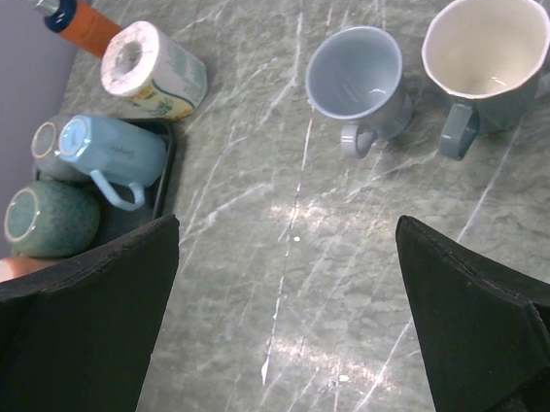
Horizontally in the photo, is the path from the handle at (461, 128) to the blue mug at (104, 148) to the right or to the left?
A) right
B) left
B) left
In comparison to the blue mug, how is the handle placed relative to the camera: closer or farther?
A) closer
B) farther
A) closer
